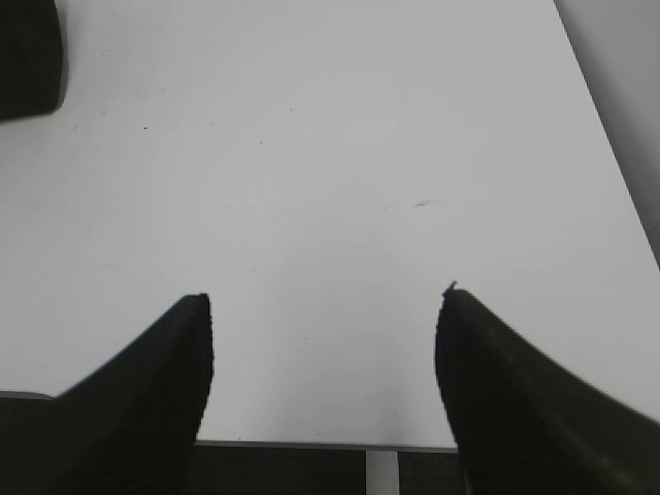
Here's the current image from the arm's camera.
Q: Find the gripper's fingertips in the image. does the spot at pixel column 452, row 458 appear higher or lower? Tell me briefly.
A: The spot at pixel column 452, row 458 is lower in the image.
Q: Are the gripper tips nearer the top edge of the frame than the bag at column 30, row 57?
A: No.
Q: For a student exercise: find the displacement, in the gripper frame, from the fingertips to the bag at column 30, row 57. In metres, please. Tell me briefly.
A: Estimate: 0.216 m left, 0.032 m up and 0.305 m forward.
